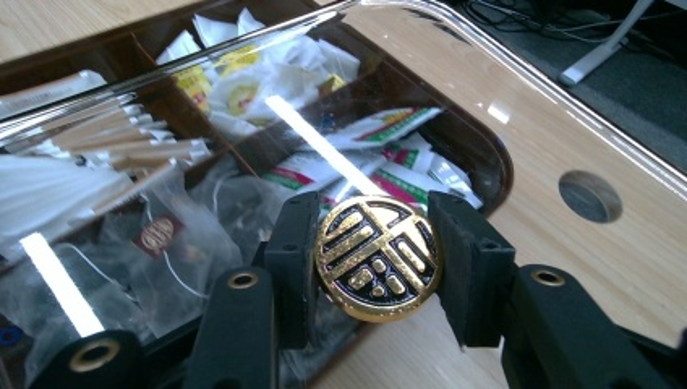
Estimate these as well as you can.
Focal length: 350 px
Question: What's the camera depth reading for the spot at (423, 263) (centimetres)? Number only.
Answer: 8.8

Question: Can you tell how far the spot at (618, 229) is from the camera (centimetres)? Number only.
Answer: 26.3

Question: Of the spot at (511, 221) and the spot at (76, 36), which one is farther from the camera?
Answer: spot at (76, 36)

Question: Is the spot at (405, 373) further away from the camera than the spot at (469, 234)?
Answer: Yep.

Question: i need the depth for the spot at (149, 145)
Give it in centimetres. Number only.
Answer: 20.3

